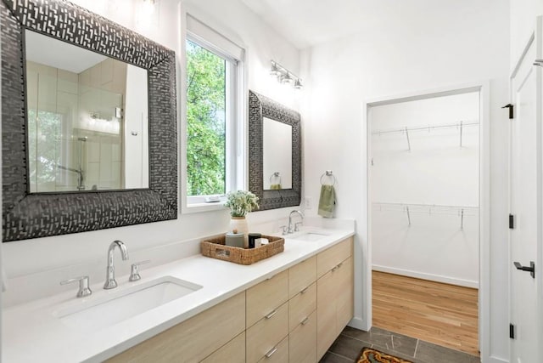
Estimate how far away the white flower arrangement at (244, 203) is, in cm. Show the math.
Endpoints: (225, 204), (259, 204)
Actual span ≈ 22.5 cm
Span in pixels = 259 - 225 = 34 px
Focal length ≈ 300 px
Distance from the camera = focal length * actual span / span in pixels = 300 * 22.5 / 34 = 198.5 cm
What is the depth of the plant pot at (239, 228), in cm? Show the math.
Endpoints: (244, 216), (245, 247)
Actual span ≈ 20.6 cm
Span in pixels = sqrt((245 - 244)^2 + (247 - 216)^2) = 31 px
Distance from the camera = focal length * actual span / span in pixels = 300 * 20.6 / 31 = 199.4 cm
